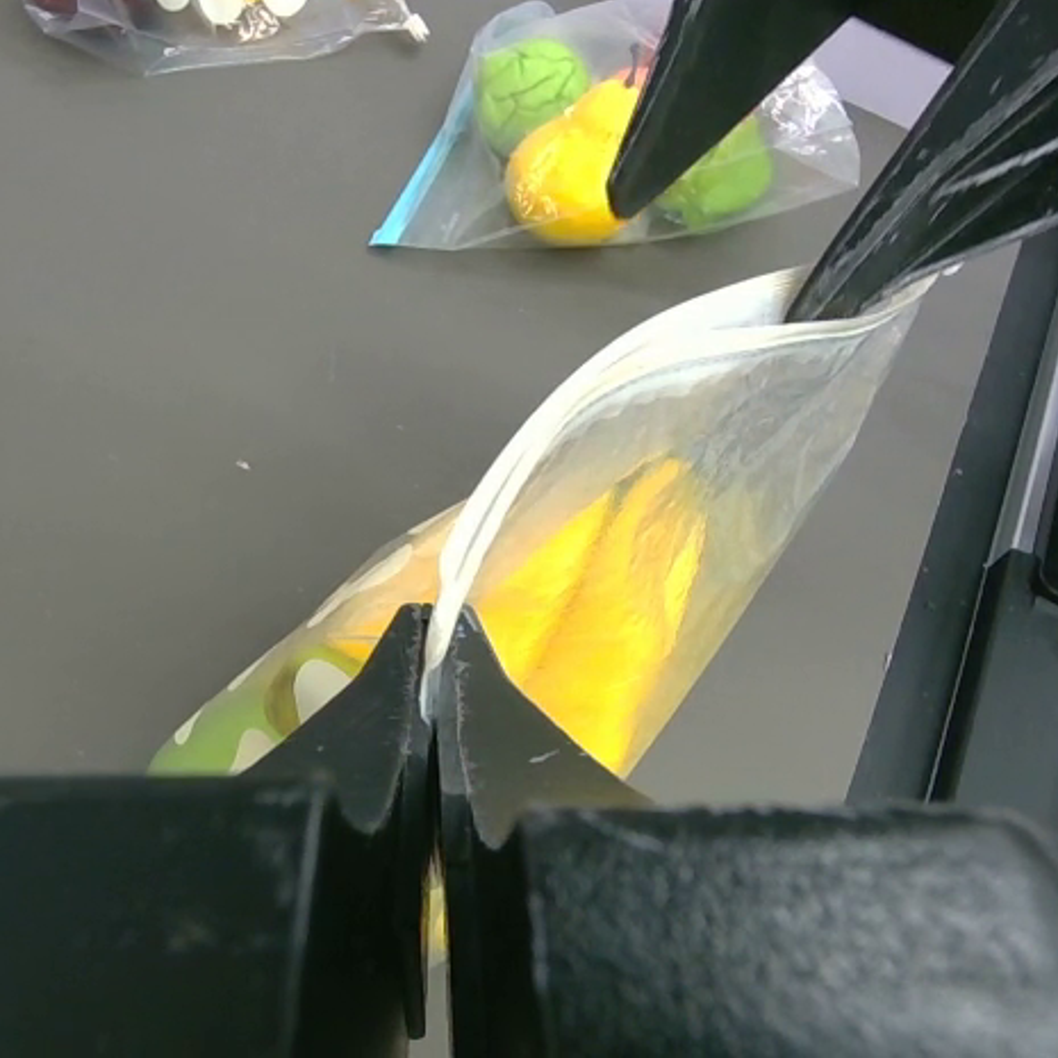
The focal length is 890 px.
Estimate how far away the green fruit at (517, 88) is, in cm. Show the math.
True size ≈ 6.4 cm
Edge pixels: (478, 119), (567, 49)
Apparent size = √((567 - 478)² + (119 - 49)²) = 113 px
Depth = focal length × true size / apparent size = 890 × 6.4 / 113 = 50.4 cm
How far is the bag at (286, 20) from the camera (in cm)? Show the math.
True size ≈ 24.2 cm
Edge pixels: (35, 20), (422, 20)
Apparent size = 422 - 35 = 387 px
Depth = focal length × true size / apparent size = 890 × 24.2 / 387 = 55.7 cm
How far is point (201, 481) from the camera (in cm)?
40.6
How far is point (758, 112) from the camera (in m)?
0.49
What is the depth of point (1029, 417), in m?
0.51
